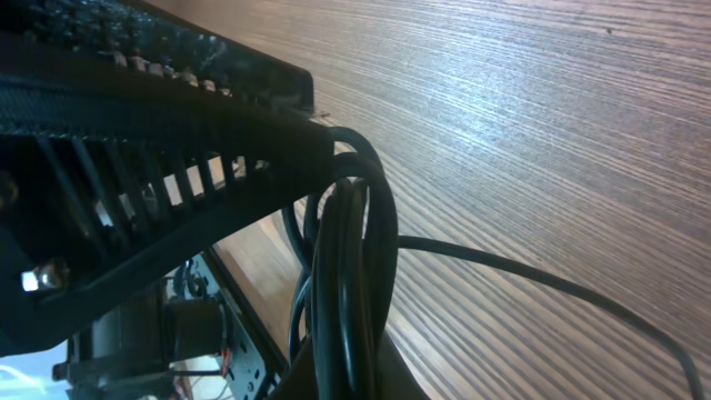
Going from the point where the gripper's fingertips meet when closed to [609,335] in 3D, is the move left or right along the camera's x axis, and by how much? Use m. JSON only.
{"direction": "right", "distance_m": 0.134}

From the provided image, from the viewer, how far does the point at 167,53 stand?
94 millimetres

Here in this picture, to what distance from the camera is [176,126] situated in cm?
6.5

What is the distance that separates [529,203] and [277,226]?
0.855ft

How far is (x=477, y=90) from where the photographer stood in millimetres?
249

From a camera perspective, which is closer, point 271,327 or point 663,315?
point 663,315

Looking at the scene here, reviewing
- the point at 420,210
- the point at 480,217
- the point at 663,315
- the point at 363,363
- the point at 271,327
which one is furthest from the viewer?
the point at 271,327

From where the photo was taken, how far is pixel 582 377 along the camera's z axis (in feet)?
0.624

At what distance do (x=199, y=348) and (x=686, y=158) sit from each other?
405mm

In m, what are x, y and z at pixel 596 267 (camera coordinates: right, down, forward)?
(0.131, 0.036, 0.191)

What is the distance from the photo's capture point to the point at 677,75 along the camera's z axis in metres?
0.177

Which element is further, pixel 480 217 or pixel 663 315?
pixel 480 217

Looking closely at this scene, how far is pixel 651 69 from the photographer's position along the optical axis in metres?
0.183

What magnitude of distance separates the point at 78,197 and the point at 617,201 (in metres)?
0.227

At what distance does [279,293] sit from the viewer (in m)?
0.381

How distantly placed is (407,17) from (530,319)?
0.805 ft

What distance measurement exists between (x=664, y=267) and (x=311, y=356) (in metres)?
0.190

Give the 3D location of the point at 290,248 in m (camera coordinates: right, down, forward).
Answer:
(-0.064, 0.051, 0.375)

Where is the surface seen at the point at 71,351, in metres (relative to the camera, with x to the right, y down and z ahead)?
(-0.220, 0.120, 0.281)

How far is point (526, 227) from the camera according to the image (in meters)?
0.218

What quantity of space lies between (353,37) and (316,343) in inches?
12.89

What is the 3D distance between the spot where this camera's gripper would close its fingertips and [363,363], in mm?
30

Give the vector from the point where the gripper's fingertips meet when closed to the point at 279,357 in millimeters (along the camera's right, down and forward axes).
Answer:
(-73, 124, 266)

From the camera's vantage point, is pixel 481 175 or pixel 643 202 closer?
pixel 643 202

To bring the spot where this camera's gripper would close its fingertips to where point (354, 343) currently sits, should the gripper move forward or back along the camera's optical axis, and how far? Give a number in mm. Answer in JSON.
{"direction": "back", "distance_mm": 30}

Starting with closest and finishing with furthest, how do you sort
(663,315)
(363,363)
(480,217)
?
1. (363,363)
2. (663,315)
3. (480,217)

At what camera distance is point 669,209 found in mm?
173
